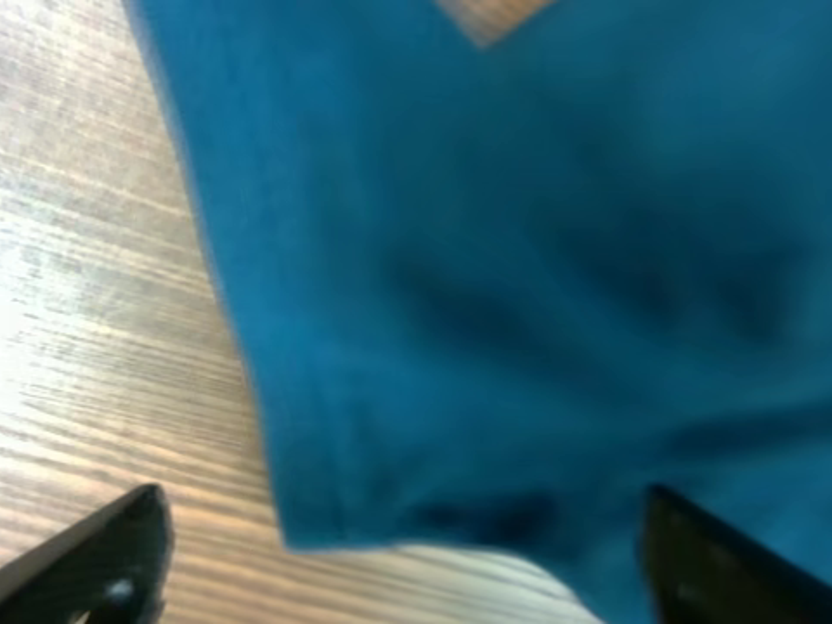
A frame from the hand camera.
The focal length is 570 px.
Q: Estimate depth: the dark garment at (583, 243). Give it in inches.
A: 6.3 inches
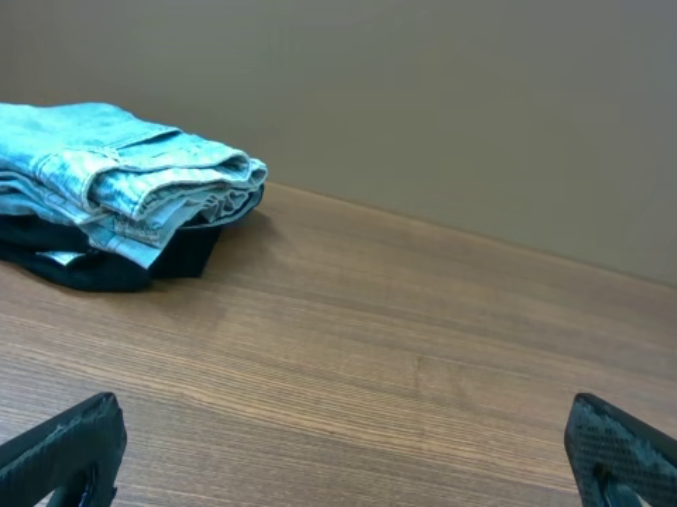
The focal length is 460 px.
Q: Estimate depth: the dark garment at (2, 237). Give it in inches.
A: 13.7 inches
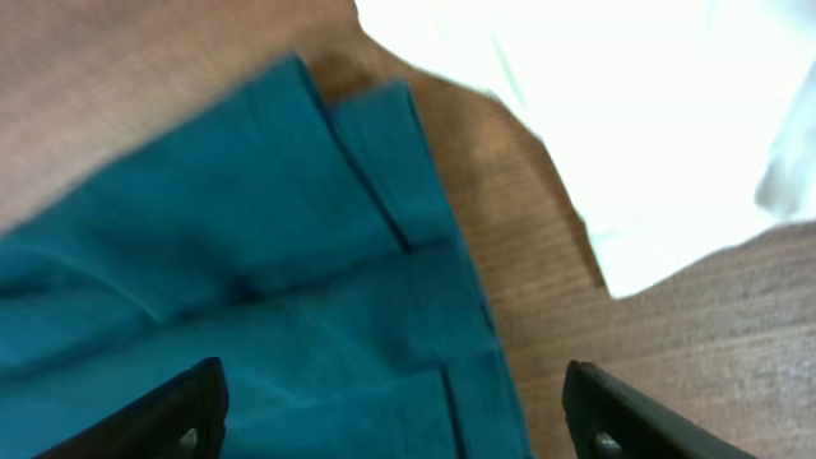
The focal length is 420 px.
Q: Estimate depth: the dark garment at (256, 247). Give it in inches.
A: 6.1 inches
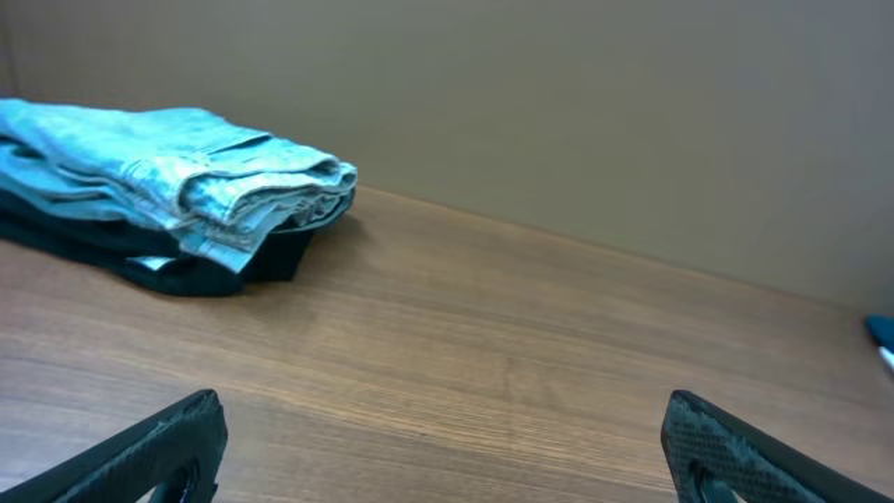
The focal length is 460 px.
Q: Estimate depth: the dark garment at (98, 243). Give it in inches.
A: 13.5 inches
